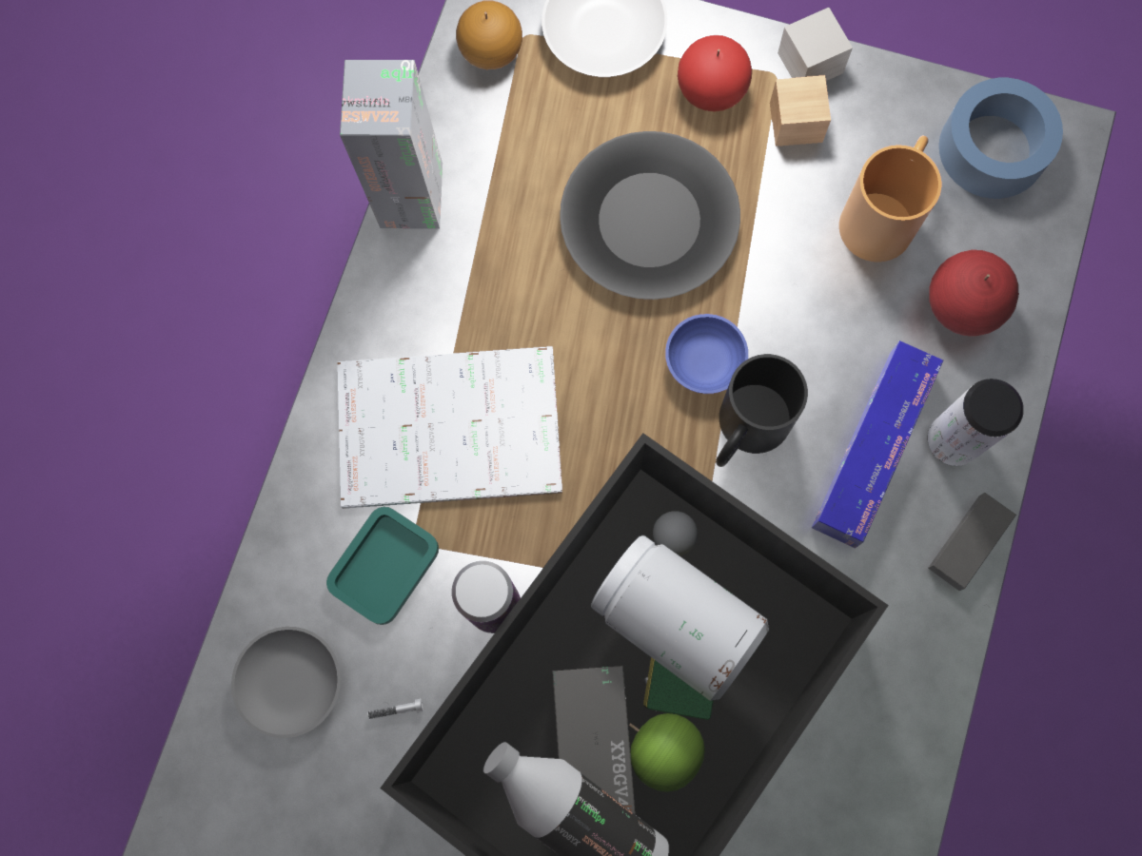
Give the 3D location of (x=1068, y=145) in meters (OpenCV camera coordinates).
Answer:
(0.517, -0.293, 1.317)

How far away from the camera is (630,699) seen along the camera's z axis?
3.911ft

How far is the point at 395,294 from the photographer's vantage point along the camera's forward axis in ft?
4.249

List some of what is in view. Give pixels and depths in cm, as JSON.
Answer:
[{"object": "mug", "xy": [763, 403], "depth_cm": 125.5}, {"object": "ball", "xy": [676, 532], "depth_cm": 118.5}]

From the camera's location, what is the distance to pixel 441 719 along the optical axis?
3.548 feet

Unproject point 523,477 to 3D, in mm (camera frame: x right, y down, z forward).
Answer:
(-46, 49, 1238)

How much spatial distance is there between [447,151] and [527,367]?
0.836 ft

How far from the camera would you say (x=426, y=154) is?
3.962 feet

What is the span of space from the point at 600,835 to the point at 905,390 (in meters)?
0.507

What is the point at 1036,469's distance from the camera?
1935mm

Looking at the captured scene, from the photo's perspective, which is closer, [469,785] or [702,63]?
[469,785]

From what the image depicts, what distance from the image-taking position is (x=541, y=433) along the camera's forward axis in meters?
1.248

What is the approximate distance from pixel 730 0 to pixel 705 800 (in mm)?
1443

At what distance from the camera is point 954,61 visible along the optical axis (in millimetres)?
2098

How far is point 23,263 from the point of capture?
6.725 ft

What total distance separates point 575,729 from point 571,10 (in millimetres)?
754

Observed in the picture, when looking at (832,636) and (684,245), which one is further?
(684,245)

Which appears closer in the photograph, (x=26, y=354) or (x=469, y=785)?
(x=469, y=785)
